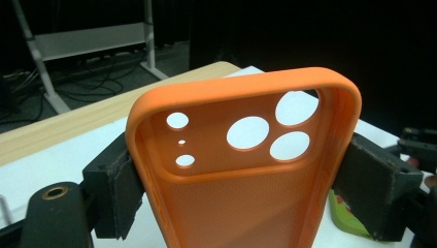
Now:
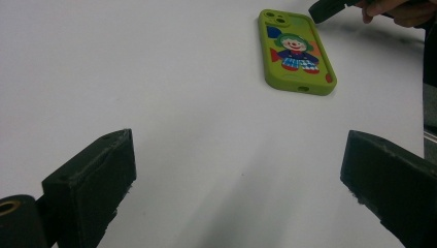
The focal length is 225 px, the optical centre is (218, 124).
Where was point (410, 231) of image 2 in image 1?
on the gripper
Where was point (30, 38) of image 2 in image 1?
hidden
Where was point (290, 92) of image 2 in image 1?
[353, 235]
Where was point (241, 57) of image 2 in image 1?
hidden
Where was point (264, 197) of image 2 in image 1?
out of view
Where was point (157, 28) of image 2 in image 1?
hidden
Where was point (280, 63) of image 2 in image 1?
[345, 205]
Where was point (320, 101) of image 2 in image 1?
out of view
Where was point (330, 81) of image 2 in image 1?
hidden
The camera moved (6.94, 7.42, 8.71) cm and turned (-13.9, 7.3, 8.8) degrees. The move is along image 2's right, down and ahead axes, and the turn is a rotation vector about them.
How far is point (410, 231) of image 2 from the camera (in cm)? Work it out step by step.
Same point in image 1: it moves with the camera, so can't triangulate
Depth by eye: about 6.6 cm
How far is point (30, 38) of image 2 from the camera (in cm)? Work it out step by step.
Same point in image 1: hidden, so can't triangulate
Depth by eye: about 23.5 cm
